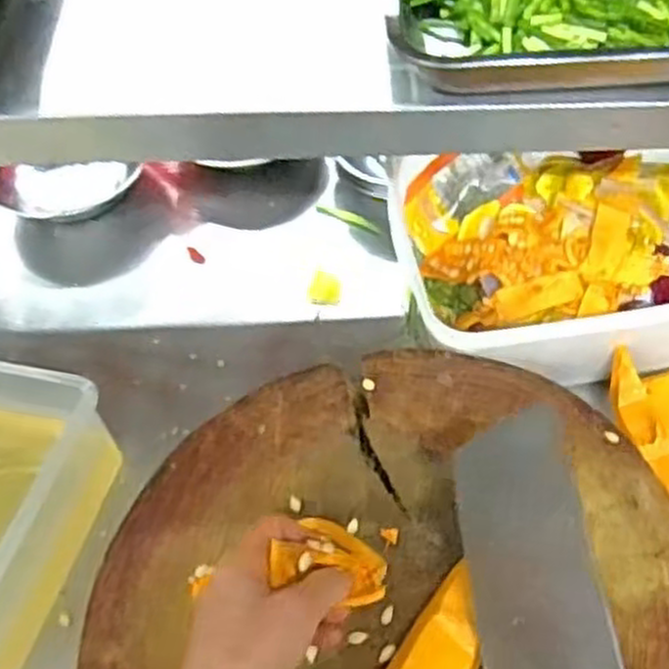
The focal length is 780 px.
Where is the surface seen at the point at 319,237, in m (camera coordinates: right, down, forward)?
(-0.009, -0.103, 0.876)

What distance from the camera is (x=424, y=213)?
779mm

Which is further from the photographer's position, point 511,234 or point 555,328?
point 511,234

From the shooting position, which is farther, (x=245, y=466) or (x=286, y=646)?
(x=245, y=466)

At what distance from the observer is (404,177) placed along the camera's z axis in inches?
31.06

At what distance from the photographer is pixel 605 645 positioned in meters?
0.379

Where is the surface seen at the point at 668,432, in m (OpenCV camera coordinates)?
(0.278, 0.081, 0.600)

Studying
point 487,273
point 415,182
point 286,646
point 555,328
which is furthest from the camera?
point 415,182

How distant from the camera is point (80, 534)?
26.03 inches

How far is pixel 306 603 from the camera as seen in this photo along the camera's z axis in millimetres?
407

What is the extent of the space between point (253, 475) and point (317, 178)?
1.444ft

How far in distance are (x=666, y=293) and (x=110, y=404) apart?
1.752ft

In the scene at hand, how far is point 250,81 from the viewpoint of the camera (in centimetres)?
88.6

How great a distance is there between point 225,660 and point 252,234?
22.92 inches

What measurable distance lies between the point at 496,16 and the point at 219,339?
0.393 meters

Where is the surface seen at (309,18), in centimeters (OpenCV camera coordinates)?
(-2.0, -40.1, 106.4)

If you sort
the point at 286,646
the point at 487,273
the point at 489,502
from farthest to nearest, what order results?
the point at 487,273 → the point at 489,502 → the point at 286,646

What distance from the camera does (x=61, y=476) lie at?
605 mm

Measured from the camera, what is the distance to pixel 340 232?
0.882 meters

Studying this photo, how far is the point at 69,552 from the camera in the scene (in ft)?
2.126

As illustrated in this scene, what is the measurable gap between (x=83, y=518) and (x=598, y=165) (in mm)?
566

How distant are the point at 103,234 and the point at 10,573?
45.0cm

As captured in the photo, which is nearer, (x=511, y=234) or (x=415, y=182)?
(x=511, y=234)
